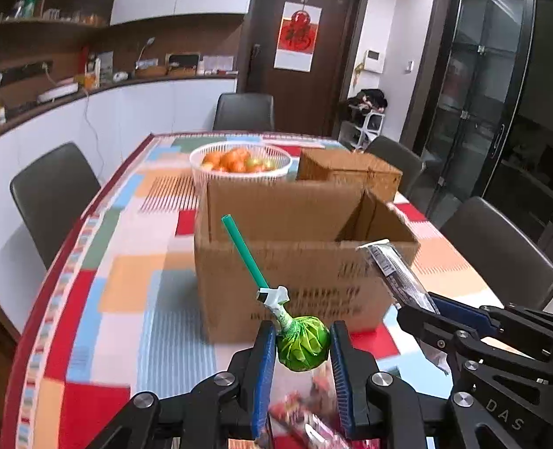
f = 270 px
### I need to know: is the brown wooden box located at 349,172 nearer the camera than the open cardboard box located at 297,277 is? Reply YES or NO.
NO

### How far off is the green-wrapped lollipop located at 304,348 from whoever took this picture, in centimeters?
10.3 centimetres

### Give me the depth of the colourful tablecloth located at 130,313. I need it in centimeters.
32.2 centimetres

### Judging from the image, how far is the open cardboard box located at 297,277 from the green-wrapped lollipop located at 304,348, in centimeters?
15.0 centimetres

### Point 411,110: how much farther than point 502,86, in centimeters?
74.2 centimetres

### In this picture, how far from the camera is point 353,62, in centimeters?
202.3 centimetres

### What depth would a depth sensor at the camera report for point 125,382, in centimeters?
23.8 centimetres

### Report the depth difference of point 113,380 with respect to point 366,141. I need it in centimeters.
-188.0 centimetres

